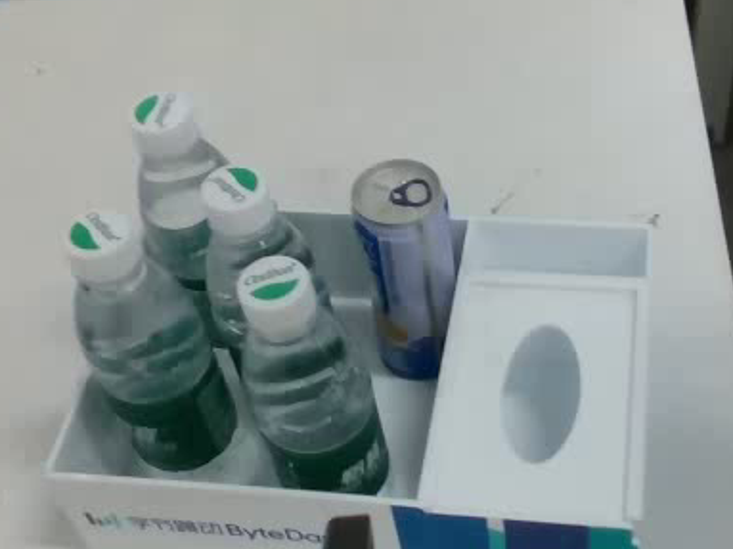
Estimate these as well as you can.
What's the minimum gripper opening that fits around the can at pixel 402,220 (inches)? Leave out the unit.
1.8

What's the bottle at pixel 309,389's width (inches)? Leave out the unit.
2.1

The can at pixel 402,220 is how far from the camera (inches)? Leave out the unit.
23.3

